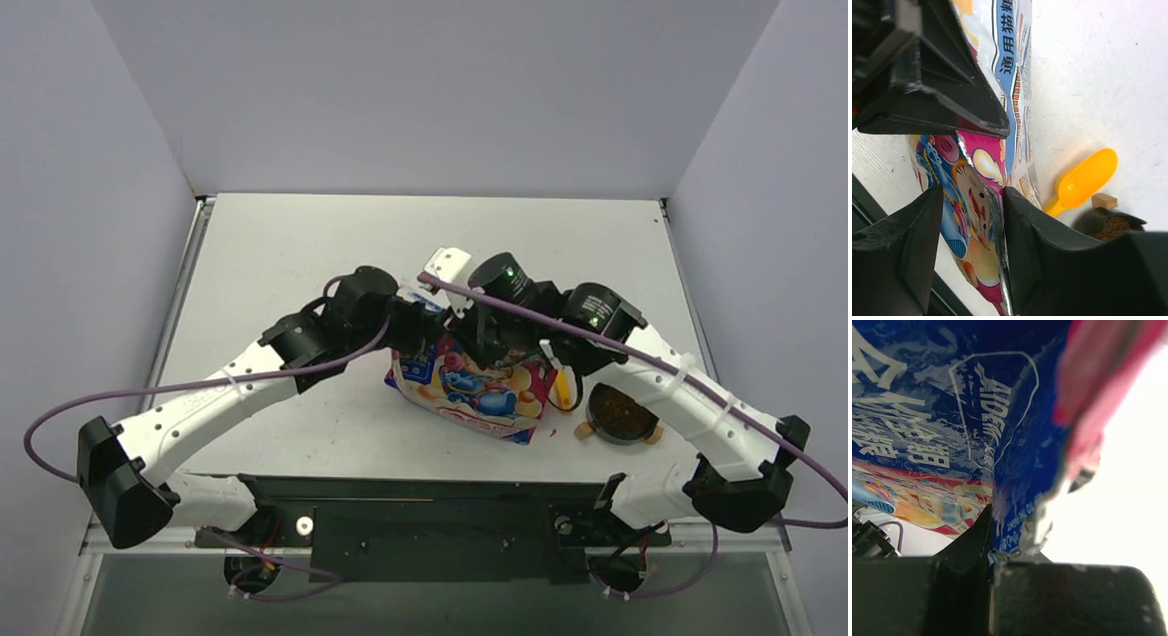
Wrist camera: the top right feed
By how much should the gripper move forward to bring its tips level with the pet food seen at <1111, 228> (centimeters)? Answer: 11.9 centimeters
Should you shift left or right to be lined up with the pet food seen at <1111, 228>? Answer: right
